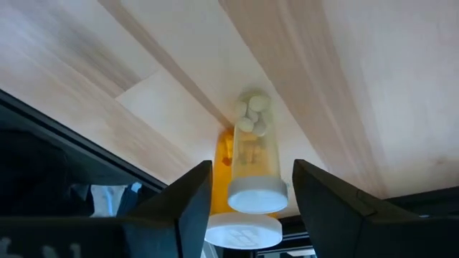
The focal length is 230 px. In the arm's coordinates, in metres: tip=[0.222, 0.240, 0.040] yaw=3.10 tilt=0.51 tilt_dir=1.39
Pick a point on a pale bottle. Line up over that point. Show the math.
Pale bottle: at (252, 155)
Spot straight below the gripper: (254, 169)
Error right in the picture ≈ 0.000 m
Error up in the picture ≈ 0.001 m
Picture right, in the arm's axes = (cos(yaw), sin(yaw)) = (cos(3.10), sin(3.10)) = (-0.999, 0.042)
Picture up, in the arm's axes = (-sin(yaw), cos(yaw)) = (-0.042, -0.999)
Move = error right × picture right + error up × picture up = 0.000 × (-0.999, 0.042) + 0.001 × (-0.042, -0.999) = (0.000, -0.001) m
New position = tip + move = (0.222, 0.240) + (0.000, -0.001) = (0.222, 0.239) m
Length of the move = √(0.000² + (-0.001)²) = 0.001 m
Lined up to begin with (within 0.02 m)? 0.001 < 0.02, so yes
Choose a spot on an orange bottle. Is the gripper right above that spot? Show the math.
Orange bottle: at (240, 226)
Spot straight below the gripper: (254, 169)
Error right in the picture ≈ -0.004 m
Error up in the picture ≈ -0.020 m
Picture right, in the arm's axes = (cos(yaw), sin(yaw)) = (cos(3.10), sin(3.10)) = (-0.999, 0.042)
Picture up, in the arm's axes = (-sin(yaw), cos(yaw)) = (-0.042, -0.999)
Move = error right × picture right + error up × picture up = -0.004 × (-0.999, 0.042) + (-0.020) × (-0.042, -0.999) = (0.005, 0.020) m
New position = tip + move = (0.222, 0.240) + (0.005, 0.020) = (0.227, 0.260) m
Length of the move = √(0.005² + 0.020²) = 0.021 m
Lined up (within 0.02 m)? 0.021 ≥ 0.02, so no
